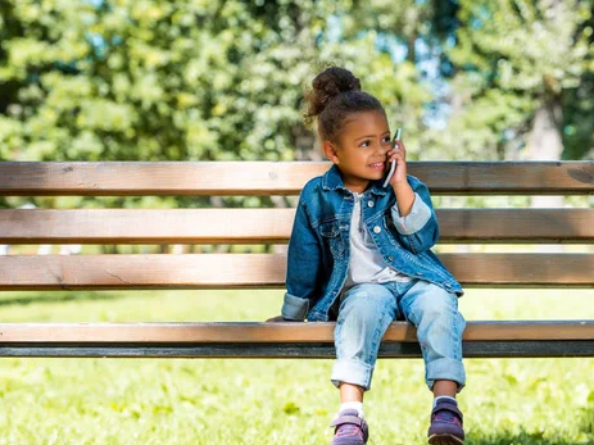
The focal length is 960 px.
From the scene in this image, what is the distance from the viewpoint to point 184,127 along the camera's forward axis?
18049mm

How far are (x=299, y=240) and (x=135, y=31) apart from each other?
15134 mm

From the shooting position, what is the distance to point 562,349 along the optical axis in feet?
8.66

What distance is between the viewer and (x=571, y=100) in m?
29.7

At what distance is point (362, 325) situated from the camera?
8.52 ft

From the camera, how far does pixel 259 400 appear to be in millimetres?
4762

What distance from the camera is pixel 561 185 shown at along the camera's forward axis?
314 cm

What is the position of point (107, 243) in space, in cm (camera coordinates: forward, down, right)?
(314, 7, -62)

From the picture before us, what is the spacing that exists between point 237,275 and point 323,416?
1.50 metres

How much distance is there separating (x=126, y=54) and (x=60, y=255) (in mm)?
15207

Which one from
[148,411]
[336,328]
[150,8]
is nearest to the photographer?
[336,328]

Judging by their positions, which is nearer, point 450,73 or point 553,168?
point 553,168

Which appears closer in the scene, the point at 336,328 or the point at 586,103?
the point at 336,328

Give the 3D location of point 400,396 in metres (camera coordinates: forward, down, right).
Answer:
(4.85, 0.88, 0.52)

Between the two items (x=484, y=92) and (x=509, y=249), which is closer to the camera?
(x=509, y=249)

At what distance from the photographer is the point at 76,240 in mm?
3144

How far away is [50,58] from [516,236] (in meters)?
15.8

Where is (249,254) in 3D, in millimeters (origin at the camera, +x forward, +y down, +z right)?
(3133, 104, -154)

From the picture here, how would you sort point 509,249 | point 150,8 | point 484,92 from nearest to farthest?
point 509,249 < point 150,8 < point 484,92

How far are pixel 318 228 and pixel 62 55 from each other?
15.5m

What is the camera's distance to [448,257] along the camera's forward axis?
3.14 m

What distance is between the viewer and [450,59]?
1161 inches

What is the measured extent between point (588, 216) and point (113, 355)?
1.57 meters
